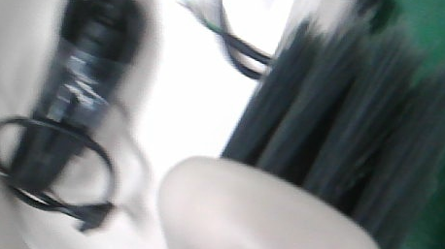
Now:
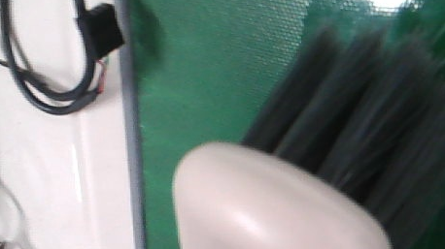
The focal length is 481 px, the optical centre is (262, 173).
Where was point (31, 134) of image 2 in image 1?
[192, 94]
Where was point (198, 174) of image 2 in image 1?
moved
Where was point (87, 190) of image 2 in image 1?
hidden
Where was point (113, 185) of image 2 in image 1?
hidden
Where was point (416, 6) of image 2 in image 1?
out of view
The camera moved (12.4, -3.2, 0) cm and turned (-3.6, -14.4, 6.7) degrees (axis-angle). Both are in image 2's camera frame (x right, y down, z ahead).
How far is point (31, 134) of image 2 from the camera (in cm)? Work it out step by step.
Same point in image 1: (192, 94)
Lens distortion: small
Corrected for the turn = (192, 94) rotated by (3.6, 14.4, -6.7) degrees = (303, 65)
Shift in x = 303 − 31 = 272 px
Pixels from centre = 303 − 262 = 41 px
Depth = (focal length × move right − pixels from centre × move ahead) / shift = (481 × 12.4 − 41 × 0) / 272 = (5964.4 − 0) / 272 = 5964.4 / 272 = 21.9 cm
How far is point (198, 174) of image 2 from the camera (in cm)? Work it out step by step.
Same point in image 1: it moved, so can't triangulate
Depth by eye ≈ 8.6 cm
